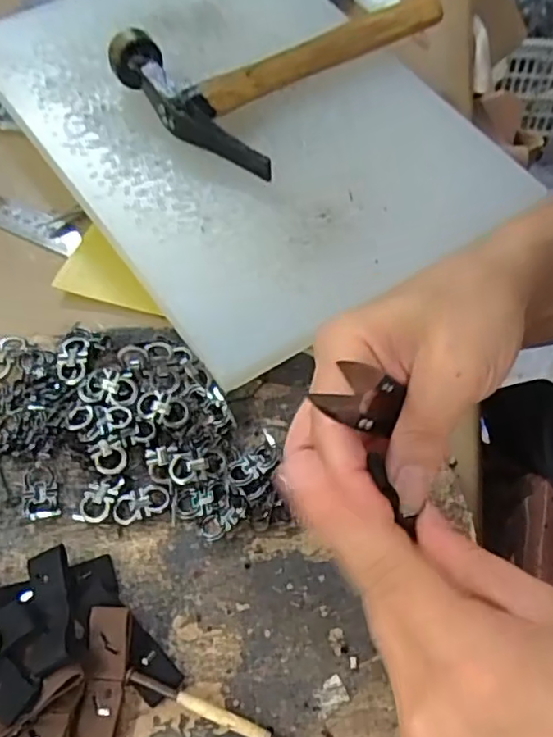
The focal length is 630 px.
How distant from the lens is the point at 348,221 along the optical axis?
1.382ft

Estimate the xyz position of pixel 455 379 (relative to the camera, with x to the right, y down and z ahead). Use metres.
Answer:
(0.065, 0.006, 0.222)

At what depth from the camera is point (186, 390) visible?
1.206ft

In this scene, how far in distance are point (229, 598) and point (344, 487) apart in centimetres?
12.2

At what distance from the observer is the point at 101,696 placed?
0.272m

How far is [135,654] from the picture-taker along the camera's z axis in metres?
0.282

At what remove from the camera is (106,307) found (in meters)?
0.444

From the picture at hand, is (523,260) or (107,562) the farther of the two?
(107,562)

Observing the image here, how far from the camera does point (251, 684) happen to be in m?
0.276

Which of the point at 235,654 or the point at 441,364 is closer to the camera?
the point at 441,364

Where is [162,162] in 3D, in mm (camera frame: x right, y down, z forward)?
(-71, -129, 455)

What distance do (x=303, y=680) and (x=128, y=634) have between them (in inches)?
3.29

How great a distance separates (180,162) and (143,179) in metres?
0.027

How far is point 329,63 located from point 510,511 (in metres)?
0.345

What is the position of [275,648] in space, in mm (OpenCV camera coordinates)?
(0, 136, 284)

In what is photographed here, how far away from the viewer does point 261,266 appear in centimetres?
40.3

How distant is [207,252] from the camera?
412mm

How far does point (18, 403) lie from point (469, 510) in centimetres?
26.2

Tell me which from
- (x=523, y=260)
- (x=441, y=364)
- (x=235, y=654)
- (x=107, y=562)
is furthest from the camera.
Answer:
(x=107, y=562)

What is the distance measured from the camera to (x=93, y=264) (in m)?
0.461

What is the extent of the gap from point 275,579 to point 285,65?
0.360 meters

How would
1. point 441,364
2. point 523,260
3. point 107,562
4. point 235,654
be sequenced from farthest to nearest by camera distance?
point 107,562
point 235,654
point 523,260
point 441,364
